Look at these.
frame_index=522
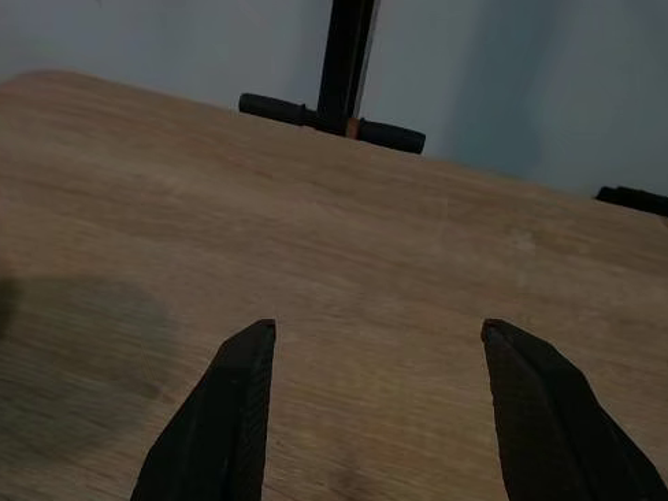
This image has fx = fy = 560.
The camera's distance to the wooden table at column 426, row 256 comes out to 30.3 cm.
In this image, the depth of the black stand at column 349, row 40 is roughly 71.5 cm.
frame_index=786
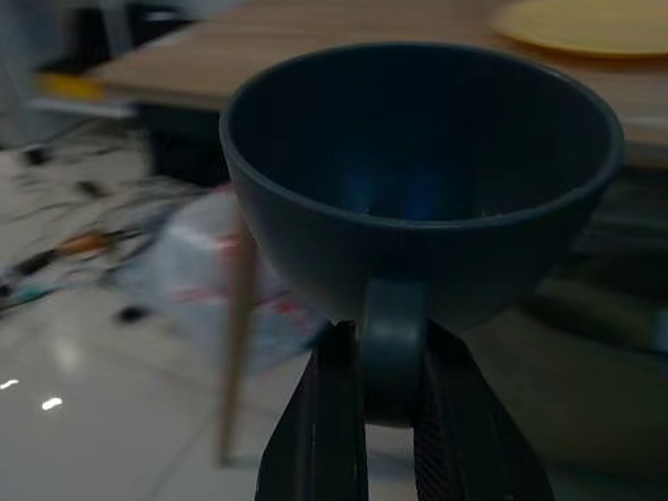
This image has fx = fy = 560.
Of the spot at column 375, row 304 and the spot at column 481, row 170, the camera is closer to the spot at column 375, row 304.
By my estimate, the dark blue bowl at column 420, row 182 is 18.6 cm from the camera.
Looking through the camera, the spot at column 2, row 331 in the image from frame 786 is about 123.7 cm away.
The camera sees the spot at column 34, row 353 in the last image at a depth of 117.8 cm.
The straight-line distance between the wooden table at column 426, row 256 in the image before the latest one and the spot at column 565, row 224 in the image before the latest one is 11.3 cm.
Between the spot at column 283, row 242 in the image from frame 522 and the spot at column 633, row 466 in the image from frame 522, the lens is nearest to the spot at column 633, row 466 in the image from frame 522.
